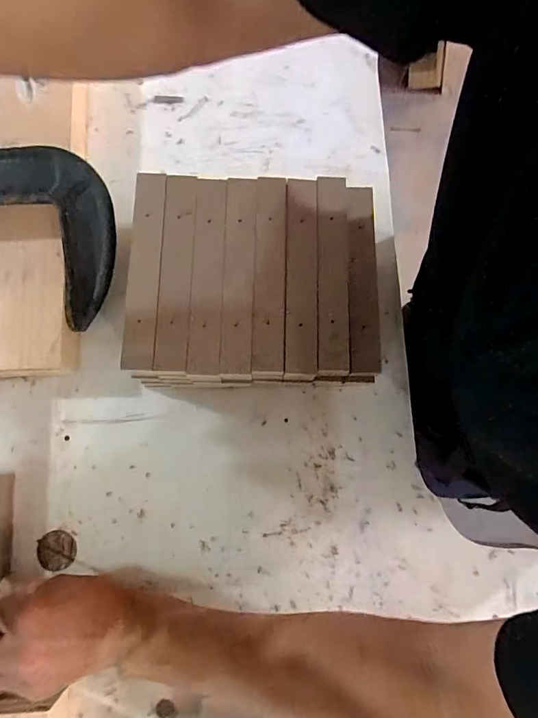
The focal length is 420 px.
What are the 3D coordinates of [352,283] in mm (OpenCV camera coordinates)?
(73, -65, 368)

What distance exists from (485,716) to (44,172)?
0.513 metres

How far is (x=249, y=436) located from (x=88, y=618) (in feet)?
0.626

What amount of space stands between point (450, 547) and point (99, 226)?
0.443 m

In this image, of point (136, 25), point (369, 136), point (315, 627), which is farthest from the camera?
point (369, 136)

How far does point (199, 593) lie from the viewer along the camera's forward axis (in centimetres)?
38.4

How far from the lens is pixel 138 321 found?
0.347m

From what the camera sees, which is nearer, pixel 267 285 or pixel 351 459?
pixel 267 285

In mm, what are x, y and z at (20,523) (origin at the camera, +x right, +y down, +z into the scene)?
(-228, 151, 387)

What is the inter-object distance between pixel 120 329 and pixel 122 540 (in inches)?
7.84

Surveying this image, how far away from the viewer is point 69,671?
0.316 meters

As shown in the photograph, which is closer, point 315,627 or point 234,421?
point 315,627

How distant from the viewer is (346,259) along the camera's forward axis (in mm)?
370

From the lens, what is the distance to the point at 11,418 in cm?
40.5

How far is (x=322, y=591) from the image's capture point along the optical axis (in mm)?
389

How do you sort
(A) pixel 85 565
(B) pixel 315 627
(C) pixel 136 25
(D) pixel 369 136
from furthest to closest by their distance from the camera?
(D) pixel 369 136 → (A) pixel 85 565 → (B) pixel 315 627 → (C) pixel 136 25

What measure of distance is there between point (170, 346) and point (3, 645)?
9.74 inches

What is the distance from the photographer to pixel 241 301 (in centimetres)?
35.4

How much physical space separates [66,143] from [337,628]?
1.700 ft

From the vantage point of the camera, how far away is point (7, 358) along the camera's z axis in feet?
1.271

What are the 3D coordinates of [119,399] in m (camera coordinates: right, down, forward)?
(-0.145, 0.039, 0.412)

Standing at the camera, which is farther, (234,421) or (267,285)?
(234,421)

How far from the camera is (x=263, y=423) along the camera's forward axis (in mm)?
414
